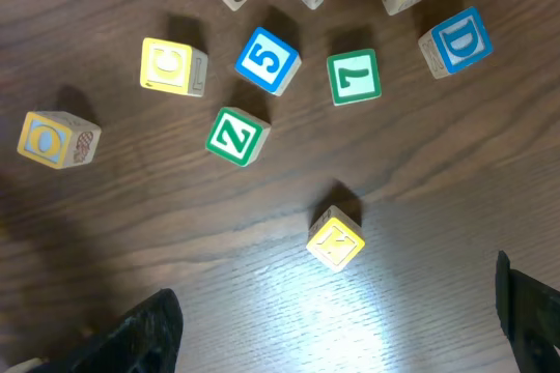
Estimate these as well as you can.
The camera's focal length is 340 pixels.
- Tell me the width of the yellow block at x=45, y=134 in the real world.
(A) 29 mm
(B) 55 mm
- (A) 29 mm
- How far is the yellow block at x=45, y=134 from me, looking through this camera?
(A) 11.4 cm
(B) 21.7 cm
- (B) 21.7 cm
